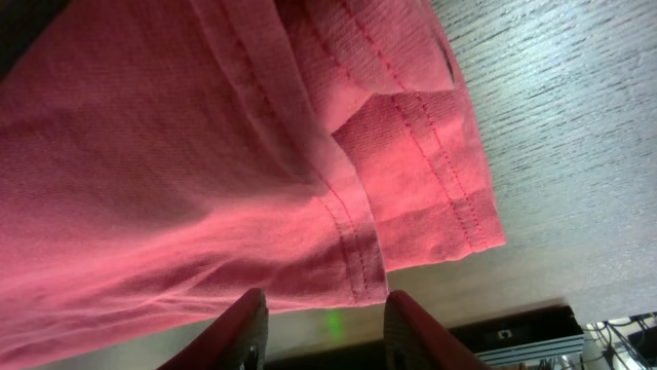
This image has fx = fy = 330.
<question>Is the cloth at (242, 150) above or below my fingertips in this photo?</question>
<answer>Above.</answer>
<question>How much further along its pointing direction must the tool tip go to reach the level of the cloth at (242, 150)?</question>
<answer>0.7 inches.</answer>
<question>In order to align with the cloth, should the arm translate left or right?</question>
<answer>Left.</answer>
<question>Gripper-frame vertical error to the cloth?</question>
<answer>Up by 1.6 inches.</answer>
